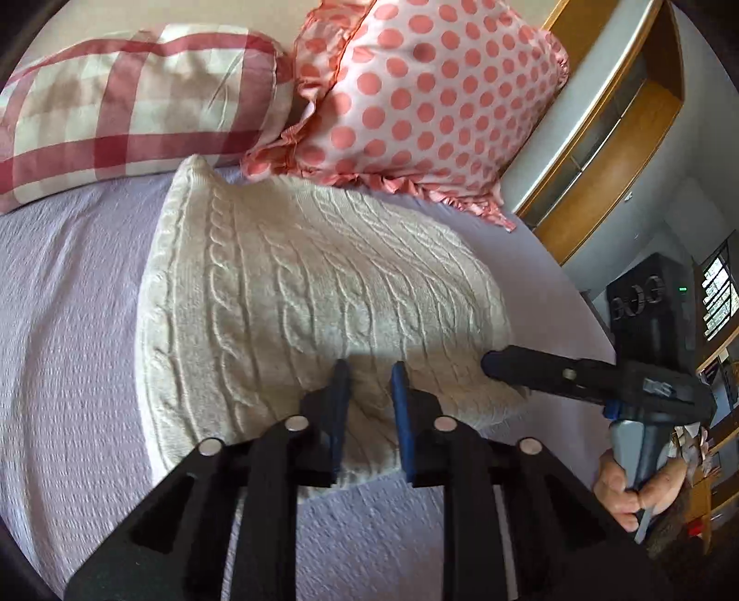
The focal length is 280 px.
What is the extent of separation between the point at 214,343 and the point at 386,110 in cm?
29.9

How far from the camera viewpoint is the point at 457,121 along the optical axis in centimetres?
31.6

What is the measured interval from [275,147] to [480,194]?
37.8 centimetres

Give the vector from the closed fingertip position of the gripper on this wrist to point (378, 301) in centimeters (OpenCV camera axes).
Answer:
(0.5, -3.6, 0.2)

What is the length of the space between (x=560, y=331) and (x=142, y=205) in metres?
0.519

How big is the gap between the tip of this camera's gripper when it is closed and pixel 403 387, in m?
0.035

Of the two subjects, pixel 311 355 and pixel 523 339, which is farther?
pixel 523 339

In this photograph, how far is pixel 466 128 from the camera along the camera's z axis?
334 mm

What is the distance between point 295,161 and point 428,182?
213mm

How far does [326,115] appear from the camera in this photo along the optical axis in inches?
10.14

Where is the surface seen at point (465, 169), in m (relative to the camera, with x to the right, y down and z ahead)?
(0.154, -0.210, 0.392)

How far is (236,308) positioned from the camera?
0.099 m

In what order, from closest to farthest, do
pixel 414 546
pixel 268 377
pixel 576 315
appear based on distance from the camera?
pixel 268 377 → pixel 414 546 → pixel 576 315

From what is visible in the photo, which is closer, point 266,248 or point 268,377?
point 268,377

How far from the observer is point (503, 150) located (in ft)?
1.331

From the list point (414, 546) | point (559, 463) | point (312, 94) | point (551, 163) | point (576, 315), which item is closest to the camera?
point (559, 463)

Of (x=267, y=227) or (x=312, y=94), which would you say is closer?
(x=267, y=227)

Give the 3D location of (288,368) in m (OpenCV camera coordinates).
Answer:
(-0.029, 0.023, 0.098)

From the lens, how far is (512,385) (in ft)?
0.472

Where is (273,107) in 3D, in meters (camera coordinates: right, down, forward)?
(-0.089, -0.183, 0.208)

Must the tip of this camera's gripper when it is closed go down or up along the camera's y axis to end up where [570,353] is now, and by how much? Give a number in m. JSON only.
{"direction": "down", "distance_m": 0.036}

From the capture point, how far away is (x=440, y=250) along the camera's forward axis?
19.4cm

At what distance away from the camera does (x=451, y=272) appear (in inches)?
6.87

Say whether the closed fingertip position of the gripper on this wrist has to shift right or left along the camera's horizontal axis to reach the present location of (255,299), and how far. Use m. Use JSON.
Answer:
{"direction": "left", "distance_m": 0.044}

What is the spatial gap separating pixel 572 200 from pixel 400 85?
1.628 meters

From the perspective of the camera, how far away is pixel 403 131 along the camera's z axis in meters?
0.294

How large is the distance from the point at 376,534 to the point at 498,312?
0.149 metres
